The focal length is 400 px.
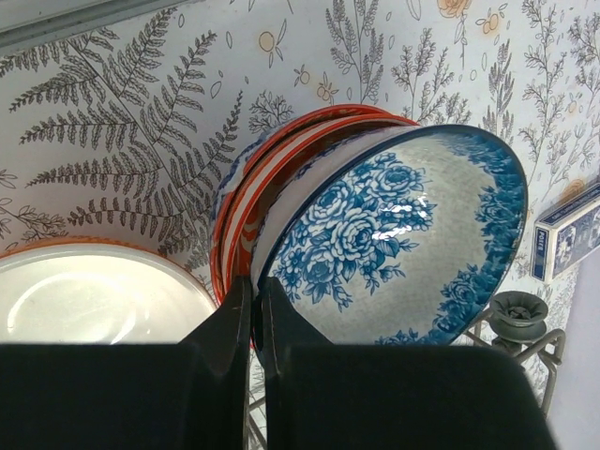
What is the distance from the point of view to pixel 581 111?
1.150ft

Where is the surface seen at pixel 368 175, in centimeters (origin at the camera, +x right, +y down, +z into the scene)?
(2.9, -2.1, 17.6)

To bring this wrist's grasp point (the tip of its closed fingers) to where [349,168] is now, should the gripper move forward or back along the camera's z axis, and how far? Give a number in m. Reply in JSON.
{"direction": "back", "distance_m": 0.022}

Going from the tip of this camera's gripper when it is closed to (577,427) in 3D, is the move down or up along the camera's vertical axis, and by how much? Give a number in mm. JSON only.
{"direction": "down", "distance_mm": 259}

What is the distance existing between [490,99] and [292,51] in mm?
161

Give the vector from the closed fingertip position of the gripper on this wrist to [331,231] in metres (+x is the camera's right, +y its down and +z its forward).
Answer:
(0.029, -0.018, 0.039)

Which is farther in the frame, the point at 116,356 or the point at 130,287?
the point at 130,287

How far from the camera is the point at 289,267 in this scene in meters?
0.179

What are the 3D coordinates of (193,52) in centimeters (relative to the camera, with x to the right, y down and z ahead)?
(-4.7, -7.6, 17.5)

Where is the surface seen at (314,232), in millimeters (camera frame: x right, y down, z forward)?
(6, 3, 182)

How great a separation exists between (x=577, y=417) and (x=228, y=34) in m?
0.665

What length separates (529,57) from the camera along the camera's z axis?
0.292 meters

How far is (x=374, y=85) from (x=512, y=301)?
0.152 m

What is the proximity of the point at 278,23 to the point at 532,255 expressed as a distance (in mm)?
333

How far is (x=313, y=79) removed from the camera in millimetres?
211

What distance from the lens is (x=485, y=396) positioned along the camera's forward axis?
33 mm

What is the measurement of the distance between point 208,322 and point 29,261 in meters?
0.067

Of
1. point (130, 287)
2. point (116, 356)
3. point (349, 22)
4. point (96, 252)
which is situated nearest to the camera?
point (116, 356)

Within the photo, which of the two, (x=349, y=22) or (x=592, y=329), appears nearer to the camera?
(x=349, y=22)

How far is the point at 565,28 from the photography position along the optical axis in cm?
30.1

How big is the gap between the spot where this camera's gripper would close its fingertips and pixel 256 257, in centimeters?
1.6

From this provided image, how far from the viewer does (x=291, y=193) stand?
0.434ft

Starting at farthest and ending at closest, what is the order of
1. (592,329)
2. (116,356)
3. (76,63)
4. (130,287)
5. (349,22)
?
(592,329), (349,22), (130,287), (76,63), (116,356)

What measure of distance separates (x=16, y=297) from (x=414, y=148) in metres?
0.176

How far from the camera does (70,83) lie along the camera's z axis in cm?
15.5

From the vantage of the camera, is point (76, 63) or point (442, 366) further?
point (76, 63)

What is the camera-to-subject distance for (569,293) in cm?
48.0
